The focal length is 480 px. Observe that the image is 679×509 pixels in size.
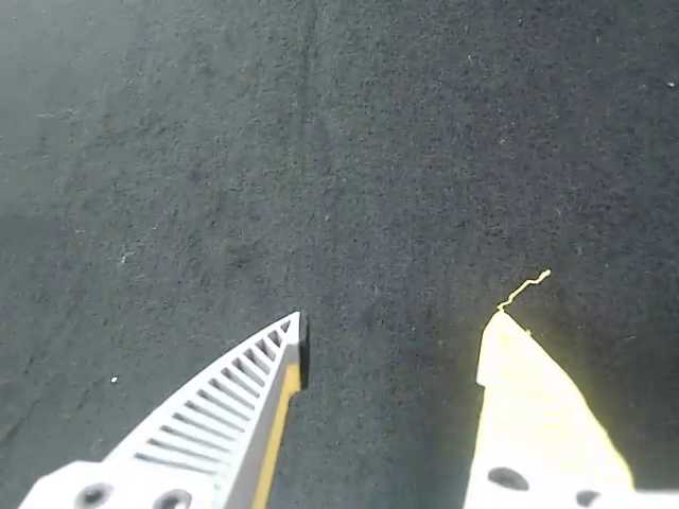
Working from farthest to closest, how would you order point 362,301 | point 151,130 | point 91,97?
1. point 91,97
2. point 151,130
3. point 362,301

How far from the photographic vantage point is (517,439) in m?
0.085

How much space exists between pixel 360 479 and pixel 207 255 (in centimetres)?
10.6

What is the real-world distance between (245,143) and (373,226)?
3.00 inches

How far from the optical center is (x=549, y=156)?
0.179m

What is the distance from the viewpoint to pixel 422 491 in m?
0.150

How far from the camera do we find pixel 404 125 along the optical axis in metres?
0.201

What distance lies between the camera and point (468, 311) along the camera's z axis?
16.6cm

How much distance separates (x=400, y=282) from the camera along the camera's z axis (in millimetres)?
176

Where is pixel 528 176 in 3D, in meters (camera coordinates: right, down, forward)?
(0.074, -0.027, 0.178)

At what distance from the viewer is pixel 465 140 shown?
19.1cm

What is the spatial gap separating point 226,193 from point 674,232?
6.64 inches

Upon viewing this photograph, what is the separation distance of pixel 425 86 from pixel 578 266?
0.317 feet

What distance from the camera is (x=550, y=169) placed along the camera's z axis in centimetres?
17.7

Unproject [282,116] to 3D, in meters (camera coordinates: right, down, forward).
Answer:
(-0.021, -0.061, 0.221)

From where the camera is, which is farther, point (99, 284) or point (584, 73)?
point (99, 284)

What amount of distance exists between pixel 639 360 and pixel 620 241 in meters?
0.039

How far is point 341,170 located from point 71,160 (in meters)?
0.145

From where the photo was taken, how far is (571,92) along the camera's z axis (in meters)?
0.186

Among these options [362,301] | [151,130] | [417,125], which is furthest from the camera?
[151,130]

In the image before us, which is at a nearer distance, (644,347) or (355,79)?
(644,347)

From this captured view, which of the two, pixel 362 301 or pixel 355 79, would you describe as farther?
pixel 355 79

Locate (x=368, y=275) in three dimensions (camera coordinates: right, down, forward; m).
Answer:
(0.015, 0.010, 0.181)
